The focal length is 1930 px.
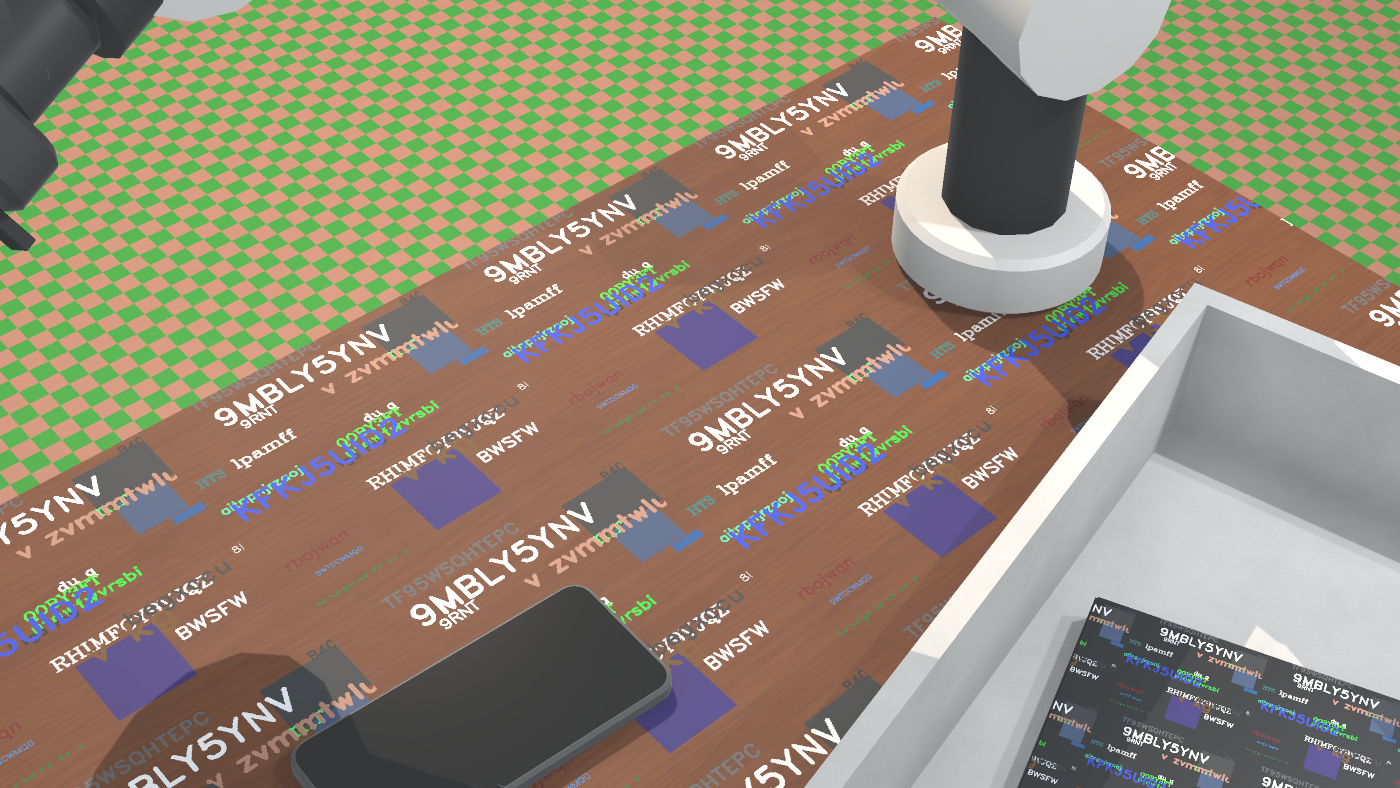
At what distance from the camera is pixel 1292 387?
84.2 centimetres

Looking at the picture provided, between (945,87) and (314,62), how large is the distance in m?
1.227

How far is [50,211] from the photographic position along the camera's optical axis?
1.960 meters

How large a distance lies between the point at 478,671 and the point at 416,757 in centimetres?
4.7

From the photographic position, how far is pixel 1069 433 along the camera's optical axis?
89.0 centimetres

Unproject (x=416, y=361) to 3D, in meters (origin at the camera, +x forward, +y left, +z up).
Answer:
(0.919, 0.135, 0.016)

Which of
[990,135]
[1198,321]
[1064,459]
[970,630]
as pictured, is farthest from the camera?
[990,135]

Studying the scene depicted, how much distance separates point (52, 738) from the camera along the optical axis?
76.1 cm

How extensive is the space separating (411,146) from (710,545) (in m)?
1.290

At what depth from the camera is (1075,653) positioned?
2.548 feet

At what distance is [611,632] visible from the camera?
2.599 feet

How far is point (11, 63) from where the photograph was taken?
2.296 feet

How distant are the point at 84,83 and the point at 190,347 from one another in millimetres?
468

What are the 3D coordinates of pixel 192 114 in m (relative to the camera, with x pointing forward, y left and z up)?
(2.082, 0.549, 0.302)

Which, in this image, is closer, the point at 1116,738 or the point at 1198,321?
the point at 1116,738

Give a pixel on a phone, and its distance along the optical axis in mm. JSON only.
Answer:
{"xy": [496, 705], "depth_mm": 765}

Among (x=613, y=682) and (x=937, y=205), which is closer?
(x=613, y=682)

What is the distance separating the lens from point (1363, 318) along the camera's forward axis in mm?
950
